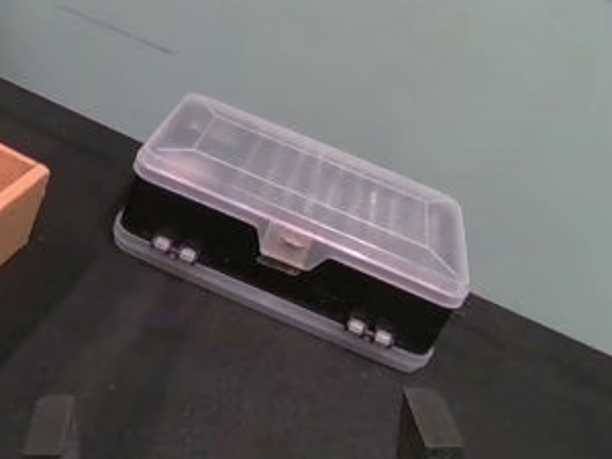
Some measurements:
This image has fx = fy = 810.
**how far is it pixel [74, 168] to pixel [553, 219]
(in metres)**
Close to 0.444 m.

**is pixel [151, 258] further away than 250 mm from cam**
Yes.

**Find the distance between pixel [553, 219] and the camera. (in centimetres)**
That's 71.0 cm.

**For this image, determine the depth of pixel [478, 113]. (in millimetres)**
Roughly 679 mm from the viewpoint.

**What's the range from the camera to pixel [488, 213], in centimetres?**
Depth: 71.9 cm.

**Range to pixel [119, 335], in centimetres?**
Roughly 32.0 cm.

